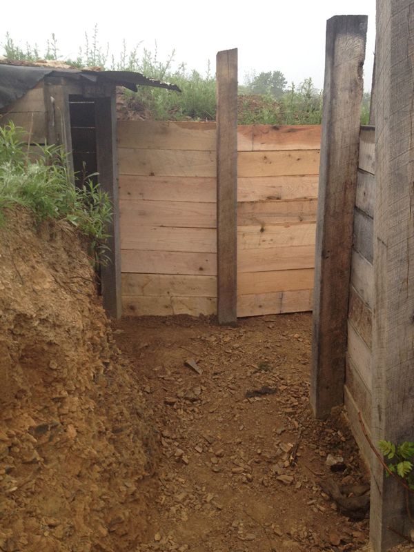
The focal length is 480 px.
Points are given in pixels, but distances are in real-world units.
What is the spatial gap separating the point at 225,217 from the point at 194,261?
52cm

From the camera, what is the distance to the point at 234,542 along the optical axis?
2.32m

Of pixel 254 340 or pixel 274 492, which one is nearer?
pixel 274 492

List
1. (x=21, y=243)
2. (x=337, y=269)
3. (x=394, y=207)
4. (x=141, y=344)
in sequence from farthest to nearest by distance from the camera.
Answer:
(x=141, y=344), (x=337, y=269), (x=21, y=243), (x=394, y=207)

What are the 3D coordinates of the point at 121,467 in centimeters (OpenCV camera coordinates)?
(-42, 95, 238)

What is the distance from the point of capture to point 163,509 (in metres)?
2.49

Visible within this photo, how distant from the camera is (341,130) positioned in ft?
8.73

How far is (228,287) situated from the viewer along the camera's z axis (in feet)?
15.1

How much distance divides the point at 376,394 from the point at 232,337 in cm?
241

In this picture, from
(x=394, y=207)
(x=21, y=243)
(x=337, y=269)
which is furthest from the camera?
(x=337, y=269)

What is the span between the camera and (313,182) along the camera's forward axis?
15.1 ft

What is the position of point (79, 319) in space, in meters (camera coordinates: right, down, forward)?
(-0.63, 0.21, 2.39)

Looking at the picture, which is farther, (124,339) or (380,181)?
(124,339)

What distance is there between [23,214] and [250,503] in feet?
6.25

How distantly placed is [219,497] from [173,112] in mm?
3749

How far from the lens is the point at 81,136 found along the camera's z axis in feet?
14.4

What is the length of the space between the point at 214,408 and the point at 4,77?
8.60ft

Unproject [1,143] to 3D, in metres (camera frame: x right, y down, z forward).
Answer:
(-1.08, -0.70, 2.52)

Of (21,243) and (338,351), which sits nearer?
(21,243)

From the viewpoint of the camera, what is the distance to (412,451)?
1971 millimetres

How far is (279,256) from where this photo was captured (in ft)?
15.5

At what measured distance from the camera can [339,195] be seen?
2730 mm

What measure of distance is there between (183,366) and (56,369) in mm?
1854
